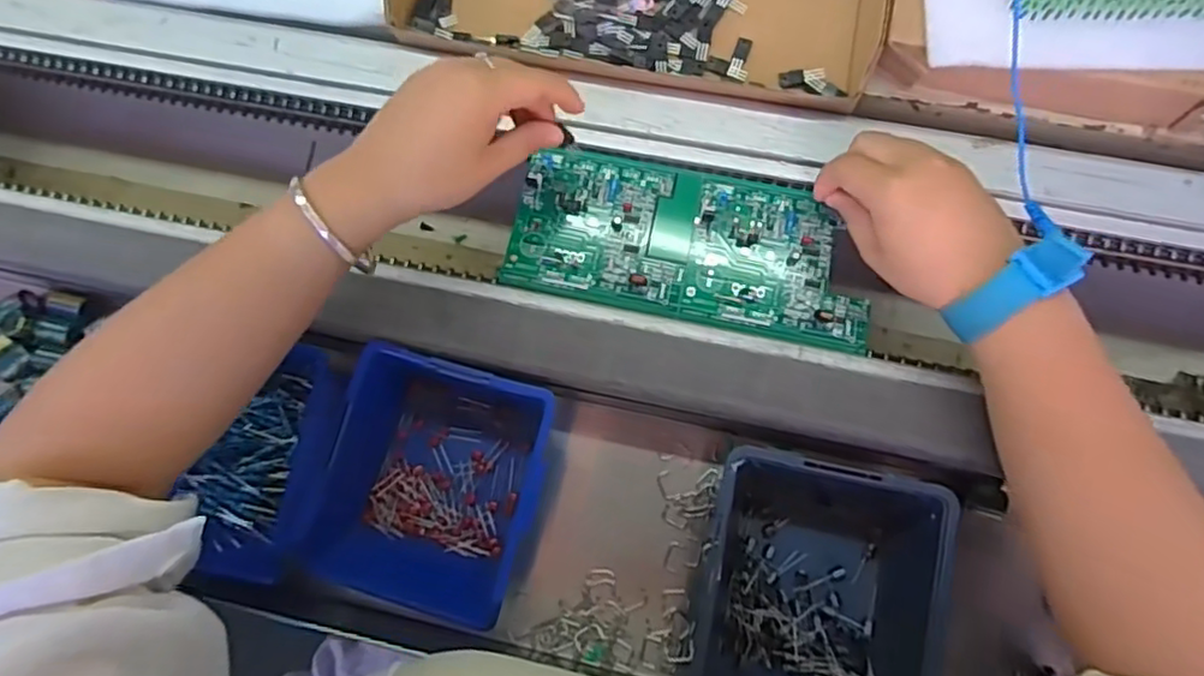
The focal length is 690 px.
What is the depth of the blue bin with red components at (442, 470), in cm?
40.7
